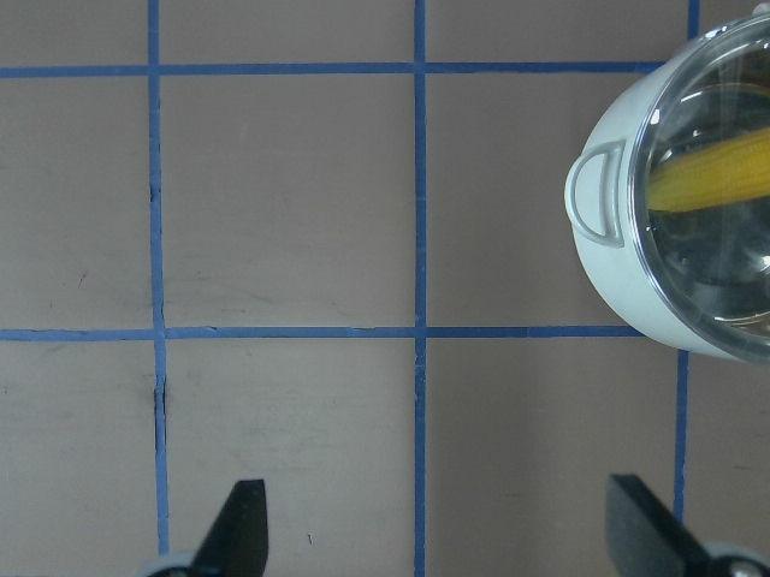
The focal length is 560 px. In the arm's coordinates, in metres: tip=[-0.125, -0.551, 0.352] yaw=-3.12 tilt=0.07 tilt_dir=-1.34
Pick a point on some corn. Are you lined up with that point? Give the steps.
Corn: pixel (726, 173)
Spot straight below the gripper: (408, 340)
Offset right in the picture ~ 0.237 m
Offset up in the picture ~ 0.133 m
Picture right, in the arm's axes = (cos(yaw), sin(yaw)) = (cos(-3.12), sin(-3.12)) = (-1.000, -0.022)
Picture up, in the arm's axes = (-sin(yaw), cos(yaw)) = (0.022, -1.000)
Move = offset right * picture right + offset up * picture up = 0.237 * (-1.000, -0.022) + 0.133 * (0.022, -1.000) = (-0.234, -0.138) m
New position = tip + move = (-0.125, -0.551) + (-0.234, -0.138) = (-0.359, -0.689) m
Length of the move = sqrt((-0.234)**2 + (-0.138)**2) = 0.272 m
Lined up (within 0.02 m)? 0.272 >= 0.02, so no
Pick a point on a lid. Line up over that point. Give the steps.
Lid: pixel (699, 189)
Spot straight below the gripper: (408, 340)
Offset right in the picture ~ 0.219 m
Offset up in the picture ~ 0.122 m
Picture right, in the arm's axes = (cos(yaw), sin(yaw)) = (cos(-3.12), sin(-3.12)) = (-1.000, -0.022)
Picture up, in the arm's axes = (-sin(yaw), cos(yaw)) = (0.022, -1.000)
Move = offset right * picture right + offset up * picture up = 0.219 * (-1.000, -0.022) + 0.122 * (0.022, -1.000) = (-0.216, -0.127) m
New position = tip + move = (-0.125, -0.551) + (-0.216, -0.127) = (-0.341, -0.678) m
Length of the move = sqrt((-0.216)**2 + (-0.127)**2) = 0.251 m
Already lined up (within 0.02 m)? 0.251 >= 0.02, so no
